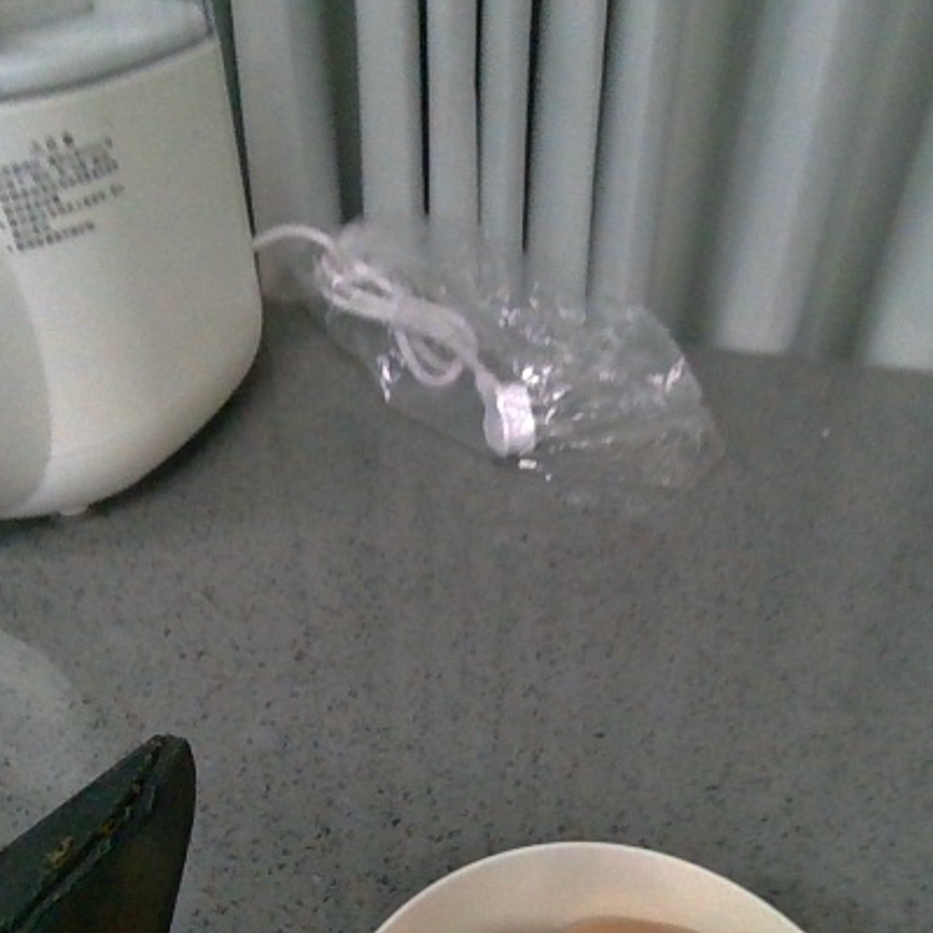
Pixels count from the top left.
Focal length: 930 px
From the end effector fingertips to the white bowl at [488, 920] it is 0.12 meters.
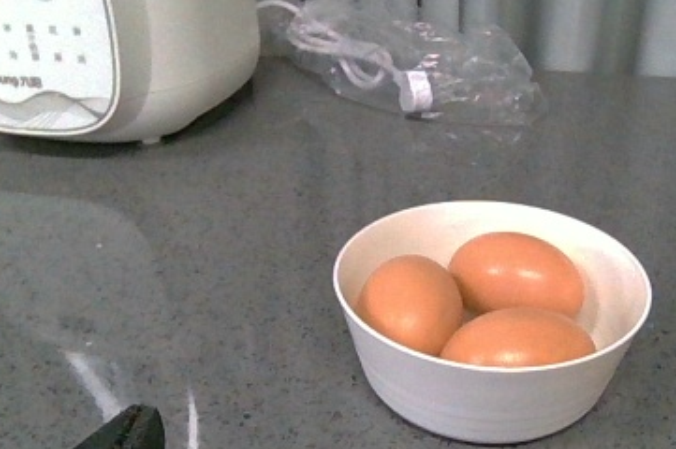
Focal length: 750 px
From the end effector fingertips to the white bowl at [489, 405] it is 0.15 meters.
